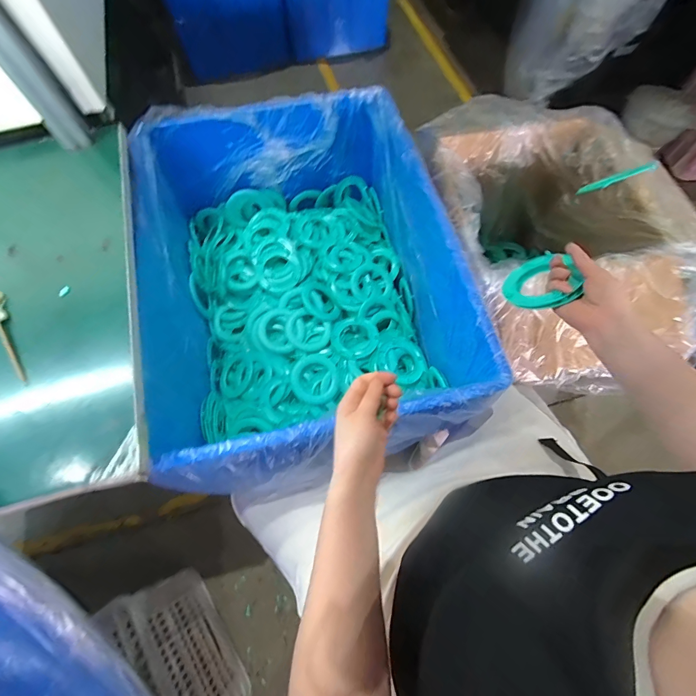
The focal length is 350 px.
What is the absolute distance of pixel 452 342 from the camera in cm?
65.2

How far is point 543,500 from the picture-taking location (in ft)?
1.389

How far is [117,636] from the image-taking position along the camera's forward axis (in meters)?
0.685

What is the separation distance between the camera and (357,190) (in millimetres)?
931

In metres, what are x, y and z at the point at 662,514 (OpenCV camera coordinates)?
(0.233, 0.123, 0.263)

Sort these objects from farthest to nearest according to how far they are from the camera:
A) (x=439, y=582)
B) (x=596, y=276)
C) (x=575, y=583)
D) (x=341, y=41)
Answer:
(x=341, y=41) > (x=596, y=276) > (x=439, y=582) > (x=575, y=583)

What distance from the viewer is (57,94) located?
546mm

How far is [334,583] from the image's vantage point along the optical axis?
1.043 feet

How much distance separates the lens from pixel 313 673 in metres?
0.283

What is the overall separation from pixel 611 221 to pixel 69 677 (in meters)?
1.167

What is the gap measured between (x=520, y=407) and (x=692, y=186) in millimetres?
1811

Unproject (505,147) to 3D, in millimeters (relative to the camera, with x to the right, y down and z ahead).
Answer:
(344, -438, 776)

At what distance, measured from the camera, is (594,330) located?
423 mm

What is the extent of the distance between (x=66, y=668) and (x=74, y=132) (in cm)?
76.3

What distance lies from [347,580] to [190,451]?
0.263 metres

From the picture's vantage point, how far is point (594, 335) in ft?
1.396

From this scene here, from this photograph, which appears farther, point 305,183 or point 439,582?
point 305,183

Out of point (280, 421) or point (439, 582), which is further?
point (280, 421)

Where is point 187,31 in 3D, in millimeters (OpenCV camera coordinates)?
(-806, -1593, 1787)

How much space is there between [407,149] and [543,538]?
662 millimetres

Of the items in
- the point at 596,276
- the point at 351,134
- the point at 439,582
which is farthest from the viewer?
the point at 351,134

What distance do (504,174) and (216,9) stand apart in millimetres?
1829

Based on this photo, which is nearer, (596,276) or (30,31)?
(596,276)
